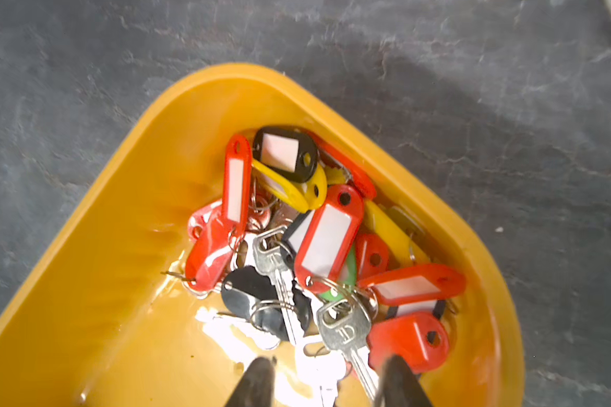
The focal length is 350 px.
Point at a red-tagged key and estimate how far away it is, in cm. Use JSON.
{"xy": [411, 336], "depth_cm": 13.5}
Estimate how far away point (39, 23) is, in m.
0.28
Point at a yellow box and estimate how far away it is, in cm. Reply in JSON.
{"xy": [91, 391], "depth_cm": 20.4}
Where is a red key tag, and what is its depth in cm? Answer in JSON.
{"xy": [335, 223], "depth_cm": 15.1}
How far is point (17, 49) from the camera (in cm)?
28.1
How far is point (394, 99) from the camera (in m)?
0.18
